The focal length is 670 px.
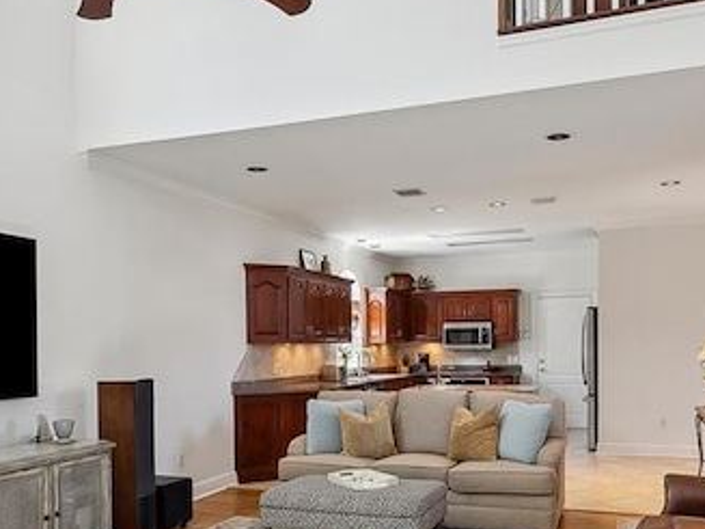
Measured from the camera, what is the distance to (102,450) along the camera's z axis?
160 inches

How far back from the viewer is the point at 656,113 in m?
3.85

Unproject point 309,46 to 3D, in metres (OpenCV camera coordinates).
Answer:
(-0.23, -1.26, 4.12)

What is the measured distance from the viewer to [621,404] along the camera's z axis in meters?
7.26

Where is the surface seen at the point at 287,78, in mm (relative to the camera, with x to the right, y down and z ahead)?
(-365, -1083, 4155)

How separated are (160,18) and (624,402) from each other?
5.94m

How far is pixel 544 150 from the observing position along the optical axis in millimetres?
4630

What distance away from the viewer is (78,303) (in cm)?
472

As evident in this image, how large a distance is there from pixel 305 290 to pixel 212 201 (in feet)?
4.89

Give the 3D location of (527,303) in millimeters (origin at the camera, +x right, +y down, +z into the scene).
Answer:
(2578, 582, 9628)

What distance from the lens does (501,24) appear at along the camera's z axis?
3.66 meters

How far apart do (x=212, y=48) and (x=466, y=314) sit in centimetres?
631

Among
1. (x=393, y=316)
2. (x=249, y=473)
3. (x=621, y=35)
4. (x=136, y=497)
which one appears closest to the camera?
(x=621, y=35)

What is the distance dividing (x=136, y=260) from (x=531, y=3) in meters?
3.32

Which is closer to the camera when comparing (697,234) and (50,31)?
(50,31)

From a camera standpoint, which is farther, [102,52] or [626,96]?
[102,52]

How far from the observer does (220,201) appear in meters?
6.31

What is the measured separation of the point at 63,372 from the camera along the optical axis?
14.9 feet

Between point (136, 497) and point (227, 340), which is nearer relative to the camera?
point (136, 497)

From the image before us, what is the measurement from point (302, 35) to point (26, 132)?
1830 mm

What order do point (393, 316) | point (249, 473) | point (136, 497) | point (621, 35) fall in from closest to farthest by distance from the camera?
point (621, 35), point (136, 497), point (249, 473), point (393, 316)

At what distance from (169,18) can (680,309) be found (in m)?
5.81

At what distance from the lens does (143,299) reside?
5.31m
